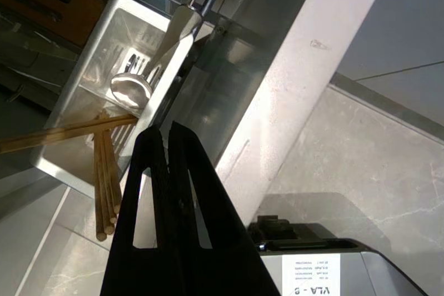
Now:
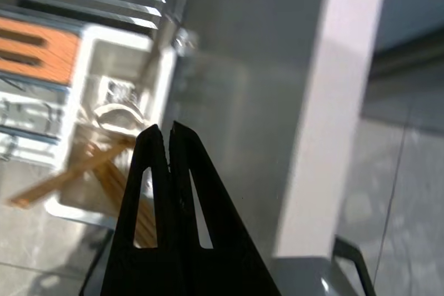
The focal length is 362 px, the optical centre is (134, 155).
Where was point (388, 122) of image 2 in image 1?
out of view
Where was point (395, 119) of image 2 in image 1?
out of view
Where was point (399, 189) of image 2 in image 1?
out of view
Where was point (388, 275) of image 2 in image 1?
out of view
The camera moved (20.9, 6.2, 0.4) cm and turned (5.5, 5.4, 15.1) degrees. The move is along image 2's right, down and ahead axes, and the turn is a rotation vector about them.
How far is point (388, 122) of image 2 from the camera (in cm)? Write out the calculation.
Match in image 1: out of view, so can't triangulate
Estimated depth ~ 88.8 cm
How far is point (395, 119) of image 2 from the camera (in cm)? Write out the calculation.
Match in image 1: out of view, so can't triangulate
Estimated depth ~ 86.8 cm
